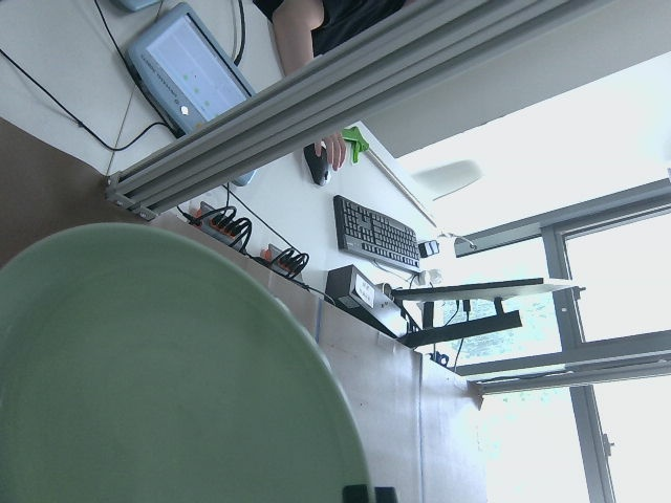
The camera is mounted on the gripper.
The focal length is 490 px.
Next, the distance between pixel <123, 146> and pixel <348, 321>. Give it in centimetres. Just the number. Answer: 47.6
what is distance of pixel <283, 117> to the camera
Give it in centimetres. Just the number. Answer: 47.4
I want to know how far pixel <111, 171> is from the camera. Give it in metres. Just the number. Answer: 0.653
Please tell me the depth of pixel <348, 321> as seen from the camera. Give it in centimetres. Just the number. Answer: 89.9
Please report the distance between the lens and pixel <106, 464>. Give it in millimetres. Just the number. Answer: 185
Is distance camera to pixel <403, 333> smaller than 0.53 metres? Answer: No.
